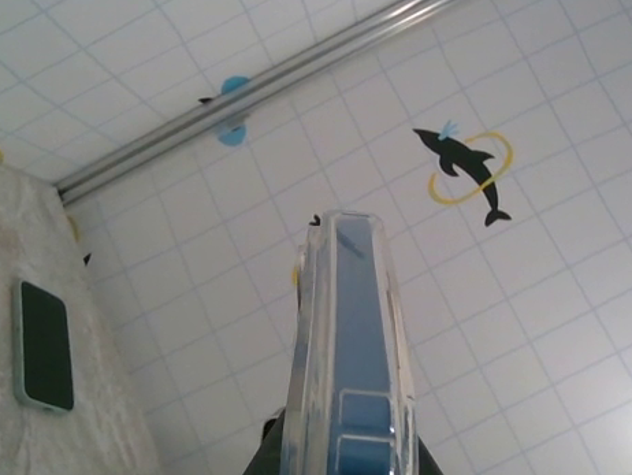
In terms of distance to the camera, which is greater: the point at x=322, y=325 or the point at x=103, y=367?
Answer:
The point at x=103, y=367
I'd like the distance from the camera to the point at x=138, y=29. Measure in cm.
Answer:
62.5 cm
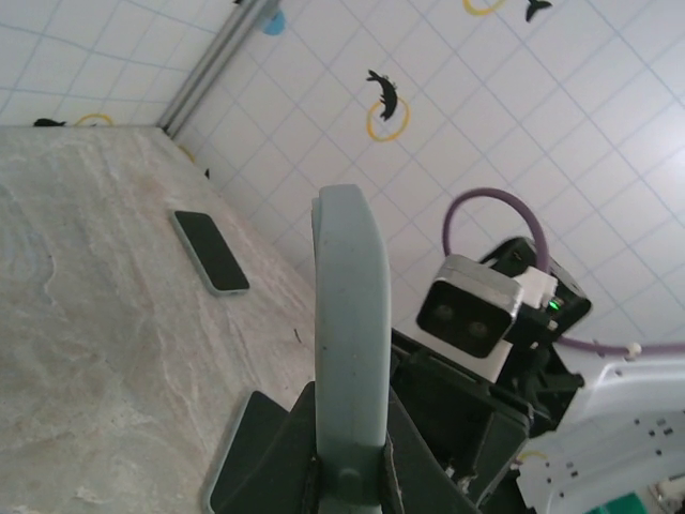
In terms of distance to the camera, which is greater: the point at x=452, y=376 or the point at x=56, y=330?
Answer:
The point at x=56, y=330
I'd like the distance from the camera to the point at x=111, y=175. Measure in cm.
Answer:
57.4 cm
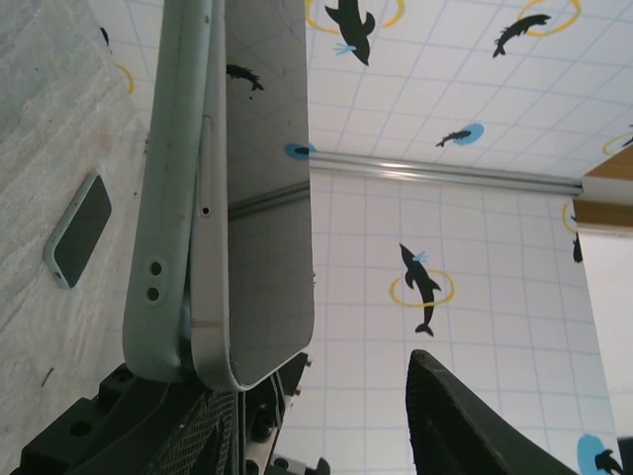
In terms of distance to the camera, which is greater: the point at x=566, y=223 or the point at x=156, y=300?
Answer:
The point at x=566, y=223
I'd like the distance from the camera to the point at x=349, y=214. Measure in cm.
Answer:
80.9 cm
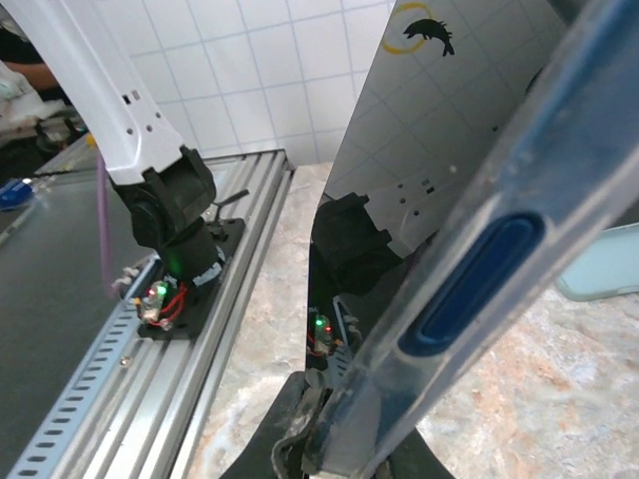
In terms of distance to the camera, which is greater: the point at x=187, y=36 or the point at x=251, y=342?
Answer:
The point at x=187, y=36
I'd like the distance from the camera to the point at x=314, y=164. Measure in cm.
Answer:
74.5 cm
